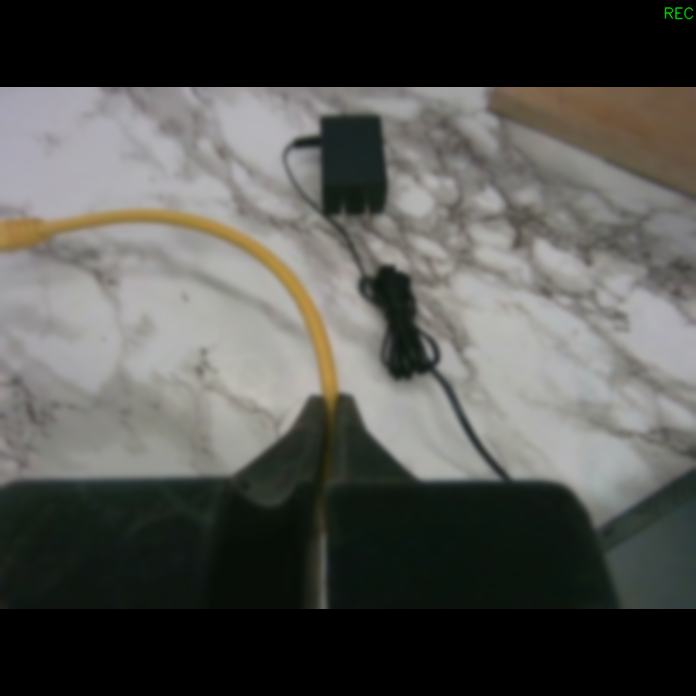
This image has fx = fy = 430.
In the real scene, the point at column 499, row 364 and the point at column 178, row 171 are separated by 8in, point to point.
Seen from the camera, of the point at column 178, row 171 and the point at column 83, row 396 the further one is the point at column 178, row 171.
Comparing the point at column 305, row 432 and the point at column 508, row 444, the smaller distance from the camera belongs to the point at column 305, row 432.
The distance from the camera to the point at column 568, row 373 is 9in.
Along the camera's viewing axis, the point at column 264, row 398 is 8in out.
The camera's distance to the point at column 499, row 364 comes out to 9in.
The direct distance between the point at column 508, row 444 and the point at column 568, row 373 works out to 2in.
